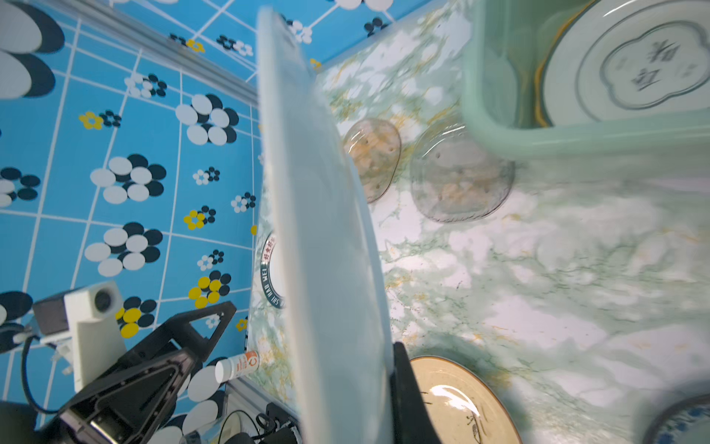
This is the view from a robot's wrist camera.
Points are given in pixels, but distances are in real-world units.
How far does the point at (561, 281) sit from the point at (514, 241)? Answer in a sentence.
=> It's about 2.4 in.
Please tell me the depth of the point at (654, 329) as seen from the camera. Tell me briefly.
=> 9.1 in.
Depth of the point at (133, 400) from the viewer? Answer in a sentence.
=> Its depth is about 8.3 in.
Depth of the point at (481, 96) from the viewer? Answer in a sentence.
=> That's 6.5 in.
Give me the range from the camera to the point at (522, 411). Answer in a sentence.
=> That's 11.0 in.
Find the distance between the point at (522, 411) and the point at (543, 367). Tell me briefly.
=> Around 2.1 in.
